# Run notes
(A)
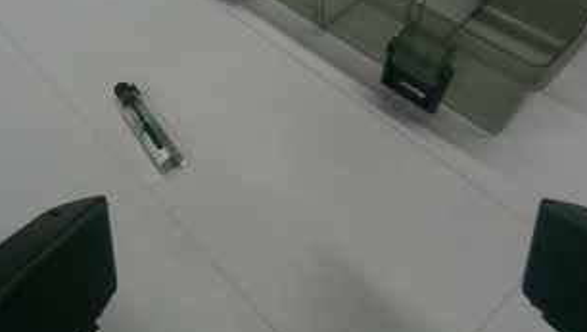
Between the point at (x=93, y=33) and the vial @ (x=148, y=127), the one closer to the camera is the vial @ (x=148, y=127).
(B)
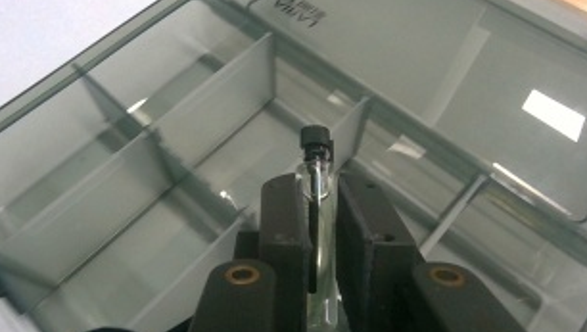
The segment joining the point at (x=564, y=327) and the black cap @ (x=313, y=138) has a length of 128 mm.
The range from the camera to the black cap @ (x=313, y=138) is 99 mm.
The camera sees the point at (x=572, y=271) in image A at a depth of 80 mm.
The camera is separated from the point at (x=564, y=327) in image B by 153 mm.
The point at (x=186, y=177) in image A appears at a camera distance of 175 mm.
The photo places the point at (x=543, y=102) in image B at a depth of 206 mm.
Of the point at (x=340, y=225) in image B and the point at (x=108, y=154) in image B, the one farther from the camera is the point at (x=108, y=154) in image B.
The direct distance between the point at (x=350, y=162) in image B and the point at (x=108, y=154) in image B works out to 109 mm.
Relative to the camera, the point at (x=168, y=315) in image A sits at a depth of 147 mm.
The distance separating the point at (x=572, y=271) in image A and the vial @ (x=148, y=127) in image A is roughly 159 mm.
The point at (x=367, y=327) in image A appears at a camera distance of 141 mm.
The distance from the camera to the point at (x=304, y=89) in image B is 207 mm.
